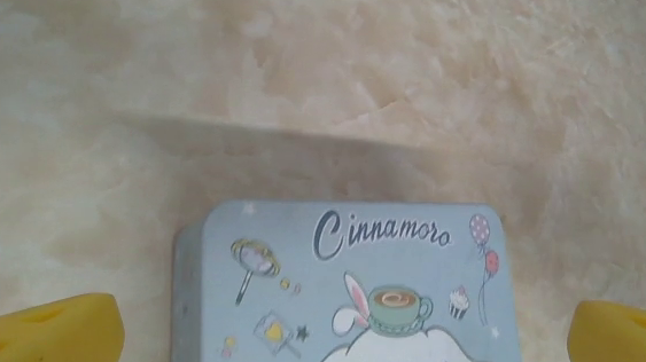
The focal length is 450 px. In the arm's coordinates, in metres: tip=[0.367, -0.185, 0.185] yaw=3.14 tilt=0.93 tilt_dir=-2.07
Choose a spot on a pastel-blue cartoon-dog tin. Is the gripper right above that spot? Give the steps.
Pastel-blue cartoon-dog tin: pixel (323, 313)
Where the gripper would land: (209, 313)
Gap right in the picture ~ 0.049 m
Gap up in the picture ~ 0.000 m
Picture right, in the arm's axes = (cos(yaw), sin(yaw)) = (cos(3.14), sin(3.14)) = (-1.000, 0.002)
Picture up, in the arm's axes = (-sin(yaw), cos(yaw)) = (-0.002, -1.000)
Move = gap right * picture right + gap up * picture up = 0.049 * (-1.000, 0.002) + 0.000 * (-0.002, -1.000) = (-0.049, 0.000) m
Goal = tip + move = (0.367, -0.185) + (-0.049, 0.000) = (0.318, -0.185) m
Length of the move = sqrt((-0.049)**2 + 0.000**2) = 0.049 m
Lined up (within 0.02 m)? 0.049 >= 0.02, so no
